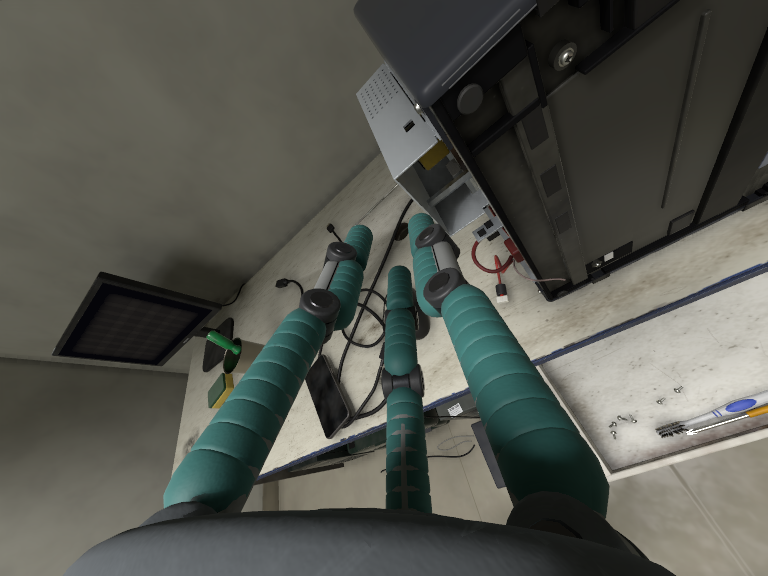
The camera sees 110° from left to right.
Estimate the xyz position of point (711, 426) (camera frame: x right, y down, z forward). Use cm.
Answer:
(40.1, 17.0, 33.3)

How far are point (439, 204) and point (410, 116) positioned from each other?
0.09 metres

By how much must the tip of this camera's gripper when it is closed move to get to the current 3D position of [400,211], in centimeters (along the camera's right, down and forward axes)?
(3.3, -15.8, 46.7)

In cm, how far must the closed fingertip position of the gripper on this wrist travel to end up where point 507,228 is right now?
11.7

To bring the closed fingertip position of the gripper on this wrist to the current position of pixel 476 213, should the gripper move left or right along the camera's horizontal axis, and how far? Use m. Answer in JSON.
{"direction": "right", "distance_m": 0.077}

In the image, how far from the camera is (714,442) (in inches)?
12.72

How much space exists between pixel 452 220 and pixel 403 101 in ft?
0.35

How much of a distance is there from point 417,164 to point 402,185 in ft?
0.46

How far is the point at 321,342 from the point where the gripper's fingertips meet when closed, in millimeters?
84

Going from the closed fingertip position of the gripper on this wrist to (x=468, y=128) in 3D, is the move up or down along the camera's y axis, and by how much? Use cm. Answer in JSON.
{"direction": "up", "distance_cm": 7.2}

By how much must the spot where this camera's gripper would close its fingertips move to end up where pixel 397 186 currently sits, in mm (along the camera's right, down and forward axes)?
(28, -230, 504)

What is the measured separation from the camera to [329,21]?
56.4cm

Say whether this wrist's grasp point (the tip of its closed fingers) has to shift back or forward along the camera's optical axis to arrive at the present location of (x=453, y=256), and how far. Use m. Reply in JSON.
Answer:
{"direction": "back", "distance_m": 0.052}

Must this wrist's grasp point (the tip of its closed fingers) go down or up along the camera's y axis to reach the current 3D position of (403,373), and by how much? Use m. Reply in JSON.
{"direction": "down", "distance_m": 0.058}

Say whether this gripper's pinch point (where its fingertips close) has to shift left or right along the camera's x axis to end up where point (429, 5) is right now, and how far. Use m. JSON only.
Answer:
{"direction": "right", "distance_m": 0.019}

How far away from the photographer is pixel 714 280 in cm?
28.8

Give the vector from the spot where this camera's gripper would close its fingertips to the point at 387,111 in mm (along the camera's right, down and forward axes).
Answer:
(-3, -126, 59)

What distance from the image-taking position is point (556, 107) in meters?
0.16

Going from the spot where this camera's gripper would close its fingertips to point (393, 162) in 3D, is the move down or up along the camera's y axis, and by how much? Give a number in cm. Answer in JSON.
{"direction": "up", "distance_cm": 7.1}

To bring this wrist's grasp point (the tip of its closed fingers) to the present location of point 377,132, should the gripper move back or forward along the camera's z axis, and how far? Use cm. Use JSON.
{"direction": "forward", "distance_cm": 5.8}
